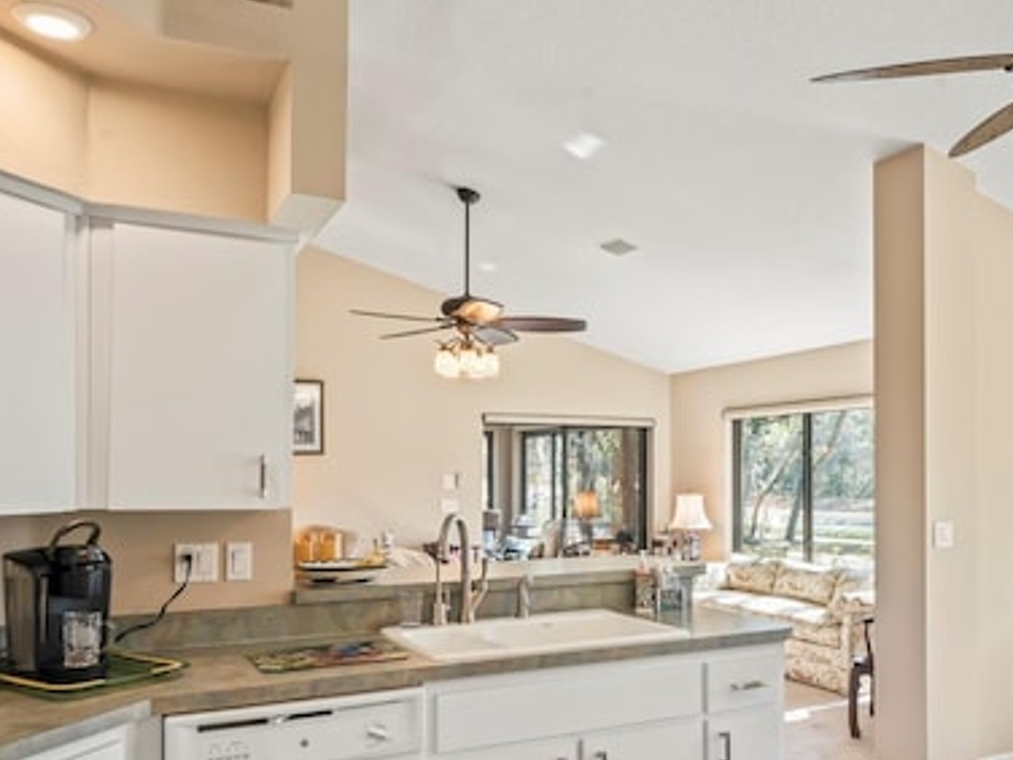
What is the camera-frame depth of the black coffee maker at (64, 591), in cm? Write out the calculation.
Opposite edges: (63, 524), (63, 682)
Physical span parallel to the image plane: about 38.5 cm
Span in the image = 682 - 524 = 158 px
Focal length: about 840 px
Depth = focal length * physical span / span in the image = 840 * 38.5 / 158 = 204.7 cm
